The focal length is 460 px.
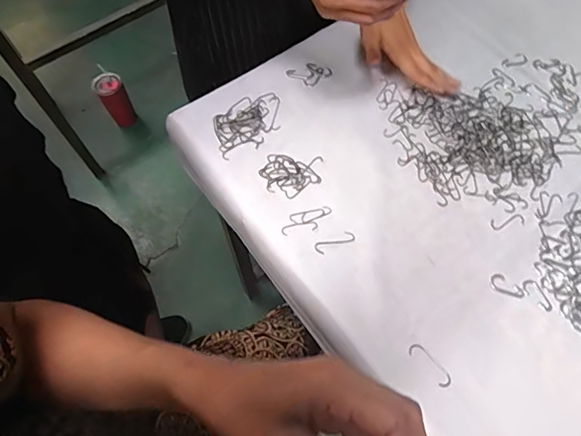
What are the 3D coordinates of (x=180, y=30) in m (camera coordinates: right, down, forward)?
(-0.153, -0.261, 0.640)

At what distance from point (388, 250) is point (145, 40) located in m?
1.212

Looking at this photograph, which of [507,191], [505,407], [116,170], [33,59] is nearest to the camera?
[505,407]

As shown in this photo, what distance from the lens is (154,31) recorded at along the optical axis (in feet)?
4.604

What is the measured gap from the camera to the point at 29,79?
1093 millimetres

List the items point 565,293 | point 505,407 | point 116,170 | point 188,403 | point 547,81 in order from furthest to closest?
1. point 116,170
2. point 547,81
3. point 565,293
4. point 505,407
5. point 188,403

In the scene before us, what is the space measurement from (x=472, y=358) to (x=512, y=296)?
3.28 inches

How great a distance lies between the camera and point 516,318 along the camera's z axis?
1.570 feet

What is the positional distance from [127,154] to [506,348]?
4.386ft

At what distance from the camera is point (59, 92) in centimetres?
146.4

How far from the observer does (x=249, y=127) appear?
0.583 m

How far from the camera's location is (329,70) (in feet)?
2.057

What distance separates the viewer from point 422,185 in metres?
0.550

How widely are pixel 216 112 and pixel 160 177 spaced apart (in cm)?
98.9

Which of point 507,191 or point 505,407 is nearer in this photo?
point 505,407

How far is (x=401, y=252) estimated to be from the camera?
51.2cm

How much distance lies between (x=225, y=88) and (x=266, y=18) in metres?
0.107

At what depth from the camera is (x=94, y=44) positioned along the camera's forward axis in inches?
52.95

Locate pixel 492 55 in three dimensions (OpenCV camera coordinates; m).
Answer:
(0.280, -0.225, 0.636)

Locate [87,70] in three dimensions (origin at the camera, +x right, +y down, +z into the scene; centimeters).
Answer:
(-63.3, -45.8, 143.0)

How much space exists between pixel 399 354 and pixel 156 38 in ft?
4.279

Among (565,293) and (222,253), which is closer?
(565,293)

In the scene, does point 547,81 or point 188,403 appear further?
point 547,81
